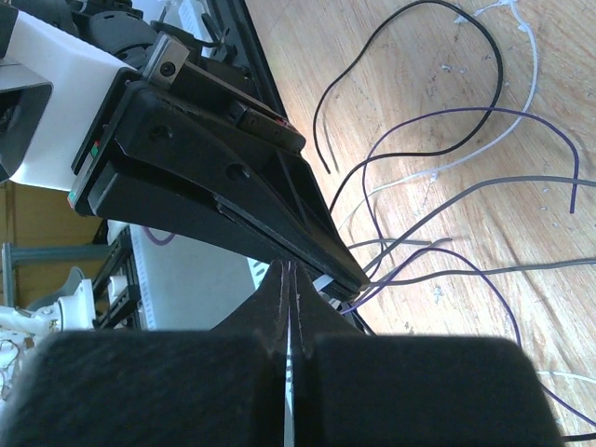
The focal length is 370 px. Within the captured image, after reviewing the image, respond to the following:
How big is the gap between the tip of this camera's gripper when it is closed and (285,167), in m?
0.062

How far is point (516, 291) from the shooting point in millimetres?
230

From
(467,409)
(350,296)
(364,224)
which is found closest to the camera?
(467,409)

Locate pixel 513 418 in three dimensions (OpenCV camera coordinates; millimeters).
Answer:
(17, 15, 29)

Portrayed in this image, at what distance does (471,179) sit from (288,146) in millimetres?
136

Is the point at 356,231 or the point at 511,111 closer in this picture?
the point at 511,111

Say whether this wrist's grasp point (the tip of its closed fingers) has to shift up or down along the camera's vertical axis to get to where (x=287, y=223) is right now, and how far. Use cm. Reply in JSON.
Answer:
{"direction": "up", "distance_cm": 1.9}

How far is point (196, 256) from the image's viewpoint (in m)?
0.545

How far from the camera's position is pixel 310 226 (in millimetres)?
172

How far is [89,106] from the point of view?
0.452 ft

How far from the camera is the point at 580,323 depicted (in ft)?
0.674

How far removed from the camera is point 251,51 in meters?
0.433

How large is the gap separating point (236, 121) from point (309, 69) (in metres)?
0.232

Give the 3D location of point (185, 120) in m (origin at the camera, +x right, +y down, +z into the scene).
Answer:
(-0.042, -0.038, 0.133)

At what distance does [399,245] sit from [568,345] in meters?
0.125

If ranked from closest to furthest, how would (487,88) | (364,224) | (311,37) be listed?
(487,88) → (364,224) → (311,37)

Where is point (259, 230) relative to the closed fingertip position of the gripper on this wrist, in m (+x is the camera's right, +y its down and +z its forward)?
(-0.012, -0.016, 0.014)

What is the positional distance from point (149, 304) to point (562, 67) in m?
0.697

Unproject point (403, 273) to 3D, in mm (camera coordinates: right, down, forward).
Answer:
(82, 38, 291)

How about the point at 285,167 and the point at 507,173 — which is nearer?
the point at 285,167

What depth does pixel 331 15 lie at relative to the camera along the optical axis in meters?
0.345

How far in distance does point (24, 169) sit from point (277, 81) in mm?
311

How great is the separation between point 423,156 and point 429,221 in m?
0.049

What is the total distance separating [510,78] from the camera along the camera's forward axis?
0.231 meters

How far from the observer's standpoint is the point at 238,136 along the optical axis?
0.164 m

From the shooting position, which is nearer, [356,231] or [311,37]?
[356,231]

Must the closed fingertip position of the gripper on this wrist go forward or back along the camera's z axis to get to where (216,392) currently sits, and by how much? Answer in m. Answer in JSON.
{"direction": "back", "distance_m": 0.113}
